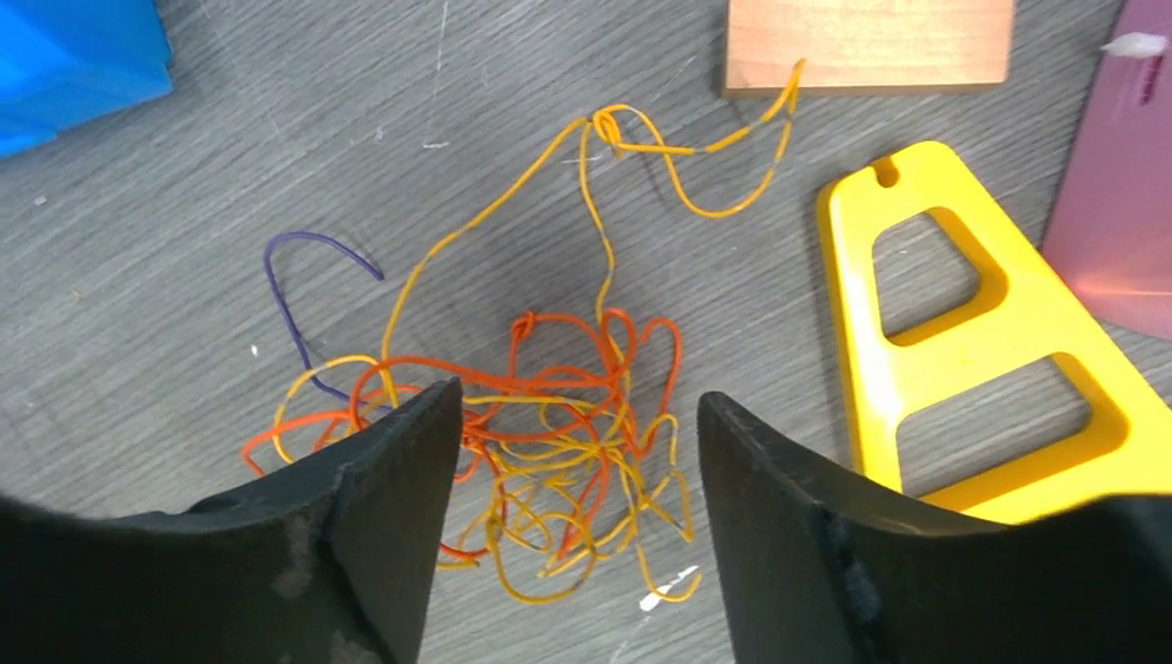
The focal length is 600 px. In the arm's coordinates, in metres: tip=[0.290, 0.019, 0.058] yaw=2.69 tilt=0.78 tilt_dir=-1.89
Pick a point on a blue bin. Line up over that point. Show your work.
Blue bin: pixel (83, 47)
Where the gripper would land: (598, 369)
Offset right in the image: about -0.122 m
Offset up in the image: about 0.086 m
Image right, in the arm's axes = (cos(yaw), sin(yaw)) = (cos(2.69), sin(2.69)) = (-0.900, 0.436)
Image up, in the arm's axes = (-sin(yaw), cos(yaw)) = (-0.436, -0.900)
Move = offset right * image right + offset up * image up = -0.122 * (-0.900, 0.436) + 0.086 * (-0.436, -0.900) = (0.072, -0.131) m
New position = tip + move = (0.290, 0.019) + (0.072, -0.131) = (0.362, -0.112) m
Distance to move = sqrt(0.072^2 + (-0.131)^2) = 0.149 m
Lined up before moving (within 0.02 m)? 0.149 >= 0.02, so no
